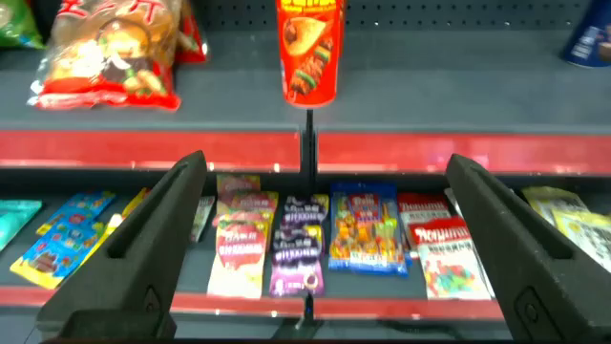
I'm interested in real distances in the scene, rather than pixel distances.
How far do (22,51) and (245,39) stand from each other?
369 mm

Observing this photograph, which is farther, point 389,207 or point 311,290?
point 389,207

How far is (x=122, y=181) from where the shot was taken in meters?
0.84

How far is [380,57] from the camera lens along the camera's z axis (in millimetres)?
462

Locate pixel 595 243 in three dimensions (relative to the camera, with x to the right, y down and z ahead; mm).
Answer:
(632, 139, 682)

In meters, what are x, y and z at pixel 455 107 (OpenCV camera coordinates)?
(0.174, -0.082, 0.361)

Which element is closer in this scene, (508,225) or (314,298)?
(508,225)

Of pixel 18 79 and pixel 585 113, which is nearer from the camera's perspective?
pixel 585 113

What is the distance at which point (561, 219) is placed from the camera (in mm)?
719

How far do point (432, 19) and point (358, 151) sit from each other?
35.2 cm

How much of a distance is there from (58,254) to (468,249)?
91.0cm

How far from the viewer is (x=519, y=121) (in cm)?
33.8

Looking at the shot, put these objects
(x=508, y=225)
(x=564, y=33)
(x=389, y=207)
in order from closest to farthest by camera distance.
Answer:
(x=508, y=225)
(x=564, y=33)
(x=389, y=207)

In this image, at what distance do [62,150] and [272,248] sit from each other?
1.431 ft

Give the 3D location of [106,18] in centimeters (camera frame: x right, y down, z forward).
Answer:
(-24.1, -19.4, 37.7)

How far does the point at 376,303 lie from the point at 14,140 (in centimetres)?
62.0

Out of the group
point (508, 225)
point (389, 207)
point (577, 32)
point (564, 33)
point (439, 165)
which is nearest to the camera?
point (508, 225)

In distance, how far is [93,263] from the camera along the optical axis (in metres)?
0.08

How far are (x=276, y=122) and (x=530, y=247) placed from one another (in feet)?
0.94

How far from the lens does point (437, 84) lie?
40.2 centimetres

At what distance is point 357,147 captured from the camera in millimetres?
330

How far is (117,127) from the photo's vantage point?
350 mm

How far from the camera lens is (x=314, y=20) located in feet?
0.99
